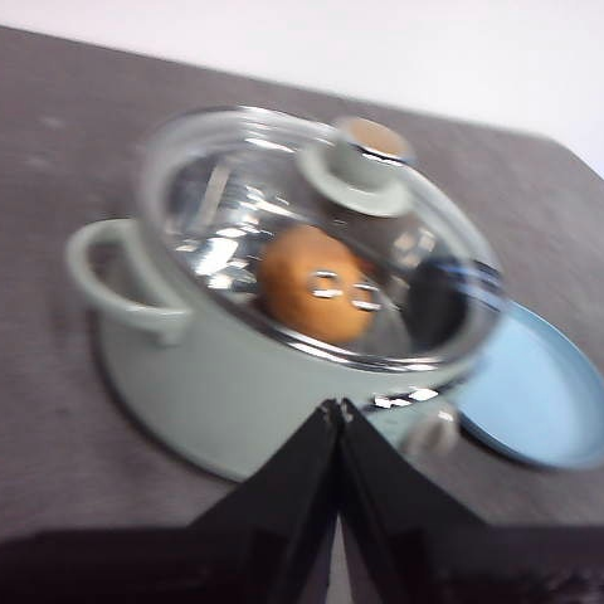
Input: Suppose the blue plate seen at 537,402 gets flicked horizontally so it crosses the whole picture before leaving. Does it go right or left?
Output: left
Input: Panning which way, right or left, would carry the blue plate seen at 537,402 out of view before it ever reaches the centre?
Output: left
